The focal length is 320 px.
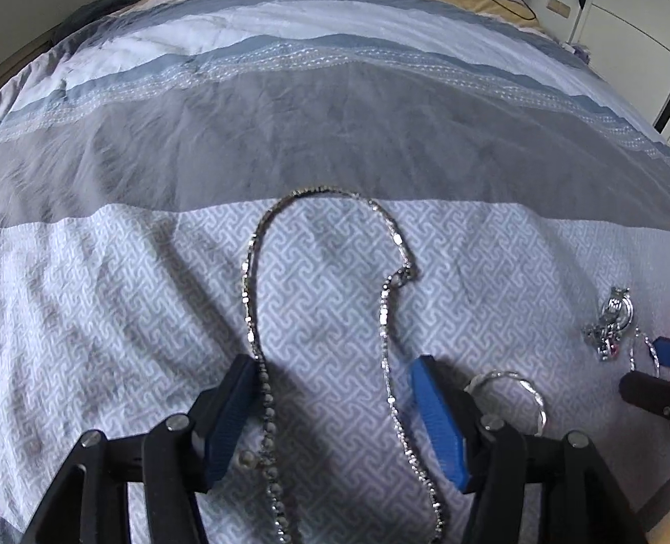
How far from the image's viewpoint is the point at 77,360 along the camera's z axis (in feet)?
0.307

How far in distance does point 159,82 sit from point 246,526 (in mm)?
341

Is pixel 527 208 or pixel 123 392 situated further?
pixel 527 208

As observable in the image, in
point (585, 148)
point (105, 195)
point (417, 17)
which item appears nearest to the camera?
point (105, 195)

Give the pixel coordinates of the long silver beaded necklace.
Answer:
(319, 344)

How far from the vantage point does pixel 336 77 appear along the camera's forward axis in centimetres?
21.1

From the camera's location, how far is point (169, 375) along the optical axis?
0.095m

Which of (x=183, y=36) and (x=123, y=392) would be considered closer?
(x=123, y=392)

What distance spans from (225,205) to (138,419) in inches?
3.94

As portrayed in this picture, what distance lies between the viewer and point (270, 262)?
12.4cm

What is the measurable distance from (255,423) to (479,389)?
8.0 cm

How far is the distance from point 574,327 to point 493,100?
0.213m

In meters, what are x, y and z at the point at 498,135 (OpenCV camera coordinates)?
(0.118, -0.100, 0.191)

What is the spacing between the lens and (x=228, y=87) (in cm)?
20.7

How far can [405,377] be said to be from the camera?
0.339 ft

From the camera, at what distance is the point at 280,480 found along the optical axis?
0.082 metres

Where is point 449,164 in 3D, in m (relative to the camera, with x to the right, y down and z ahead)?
(0.064, -0.060, 0.160)

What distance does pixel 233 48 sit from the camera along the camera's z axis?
0.867ft
